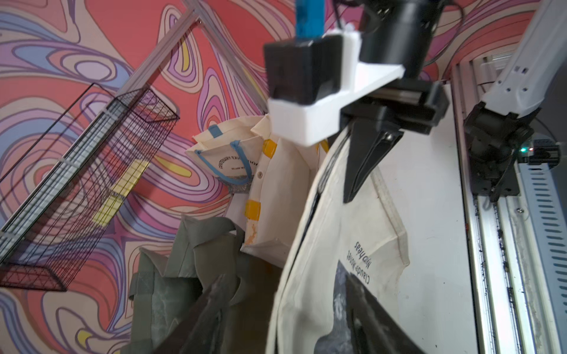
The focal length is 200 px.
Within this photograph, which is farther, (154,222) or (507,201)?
(154,222)

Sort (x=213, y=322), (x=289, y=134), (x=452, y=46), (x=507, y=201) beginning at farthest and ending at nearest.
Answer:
(x=452, y=46)
(x=507, y=201)
(x=289, y=134)
(x=213, y=322)

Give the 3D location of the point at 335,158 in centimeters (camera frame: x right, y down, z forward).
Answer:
(4.0, -1.2, 15.6)

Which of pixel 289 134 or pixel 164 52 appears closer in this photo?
pixel 289 134

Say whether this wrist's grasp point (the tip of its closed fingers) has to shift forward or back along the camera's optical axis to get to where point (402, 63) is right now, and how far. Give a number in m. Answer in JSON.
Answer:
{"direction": "forward", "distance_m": 0.050}

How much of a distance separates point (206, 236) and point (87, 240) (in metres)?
0.353

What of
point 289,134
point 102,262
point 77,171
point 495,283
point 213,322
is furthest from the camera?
point 102,262

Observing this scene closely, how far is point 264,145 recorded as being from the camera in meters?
0.486

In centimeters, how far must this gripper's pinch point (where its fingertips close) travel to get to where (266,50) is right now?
10.8

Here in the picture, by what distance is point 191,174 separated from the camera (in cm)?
70.7

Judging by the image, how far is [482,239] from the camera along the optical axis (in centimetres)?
39.3

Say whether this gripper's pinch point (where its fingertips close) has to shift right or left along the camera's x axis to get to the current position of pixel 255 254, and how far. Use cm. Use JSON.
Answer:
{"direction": "left", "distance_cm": 6.0}

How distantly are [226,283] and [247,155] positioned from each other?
486 mm

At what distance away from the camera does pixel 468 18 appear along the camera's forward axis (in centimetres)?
50.7

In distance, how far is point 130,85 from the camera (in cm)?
52.1

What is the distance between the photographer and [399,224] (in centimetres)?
25.1

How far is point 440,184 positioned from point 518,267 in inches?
7.24

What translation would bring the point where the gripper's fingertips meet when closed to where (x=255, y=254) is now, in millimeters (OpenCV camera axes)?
(-60, 103, 307)

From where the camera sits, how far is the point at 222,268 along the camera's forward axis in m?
0.358

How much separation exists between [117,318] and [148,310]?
11.73 inches

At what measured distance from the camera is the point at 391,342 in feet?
0.187

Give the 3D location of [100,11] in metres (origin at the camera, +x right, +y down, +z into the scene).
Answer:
(-0.465, -0.384, 0.499)

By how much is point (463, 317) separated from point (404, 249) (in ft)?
0.737

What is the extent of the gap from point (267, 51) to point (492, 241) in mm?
532

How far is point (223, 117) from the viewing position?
32.25 inches

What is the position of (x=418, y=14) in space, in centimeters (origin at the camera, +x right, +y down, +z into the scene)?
(9.4, -10.5, 13.9)

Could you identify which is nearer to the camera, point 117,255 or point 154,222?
point 117,255
